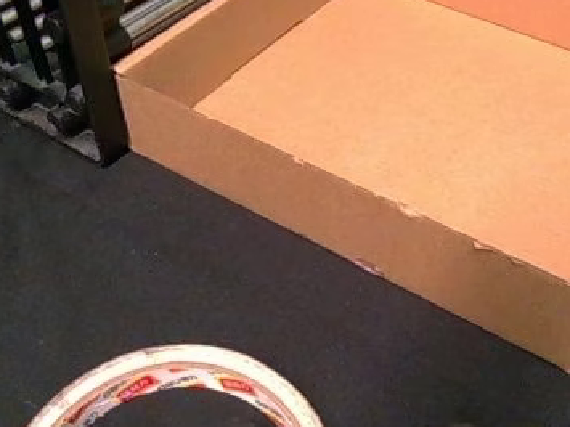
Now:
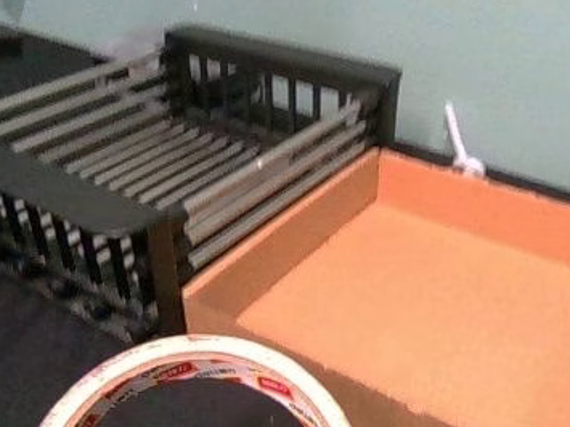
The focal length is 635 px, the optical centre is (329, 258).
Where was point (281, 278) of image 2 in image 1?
[245, 62]
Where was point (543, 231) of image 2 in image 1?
[565, 15]
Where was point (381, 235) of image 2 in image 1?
[367, 17]
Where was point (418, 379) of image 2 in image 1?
[408, 183]
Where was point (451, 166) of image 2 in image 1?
out of view
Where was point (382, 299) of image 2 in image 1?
[368, 90]
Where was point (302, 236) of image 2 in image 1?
[271, 10]
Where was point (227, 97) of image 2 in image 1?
out of view
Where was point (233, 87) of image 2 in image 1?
out of view
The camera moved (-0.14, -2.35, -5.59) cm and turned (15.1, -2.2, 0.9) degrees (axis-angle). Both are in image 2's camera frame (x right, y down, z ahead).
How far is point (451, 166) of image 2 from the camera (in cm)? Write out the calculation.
Match in image 1: out of view, so can't triangulate
Depth: about 52.0 cm
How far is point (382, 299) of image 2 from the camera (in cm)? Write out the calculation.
Match in image 1: (368, 90)
Lens distortion: small
Corrected for the turn = (368, 90) rotated by (-15.1, 2.2, -0.9) degrees = (390, 260)
Parallax in y = 260 - 299 = -39 px
Pixels from centre = 260 - 258 = 2 px
Depth = (focal length * move down - pixels from centre * move ahead) / parallax = (635 * (-2.35) - 2 * (-5.59)) / (-39) = (-1492.25 - (-11.18)) / (-39) = -1481.07 / (-39) = 38.0 cm
